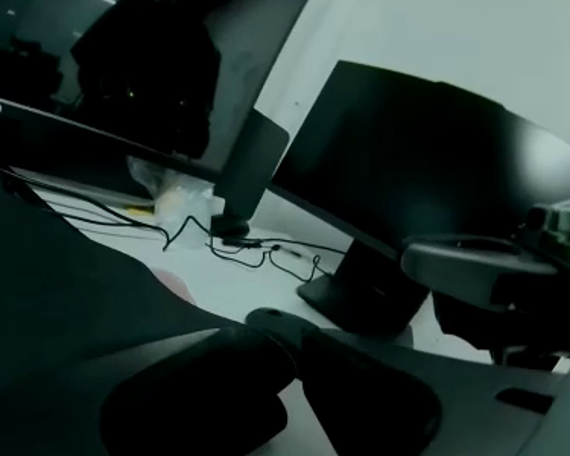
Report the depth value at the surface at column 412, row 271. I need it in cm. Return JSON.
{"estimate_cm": 14}

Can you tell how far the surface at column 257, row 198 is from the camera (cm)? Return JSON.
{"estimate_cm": 54}

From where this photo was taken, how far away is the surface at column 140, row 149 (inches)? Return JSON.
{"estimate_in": 9}

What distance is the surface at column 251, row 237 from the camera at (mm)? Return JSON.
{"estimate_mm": 512}

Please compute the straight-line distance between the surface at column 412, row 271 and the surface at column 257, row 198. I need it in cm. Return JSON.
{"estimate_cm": 44}

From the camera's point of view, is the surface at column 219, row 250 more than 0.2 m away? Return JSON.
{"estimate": true}

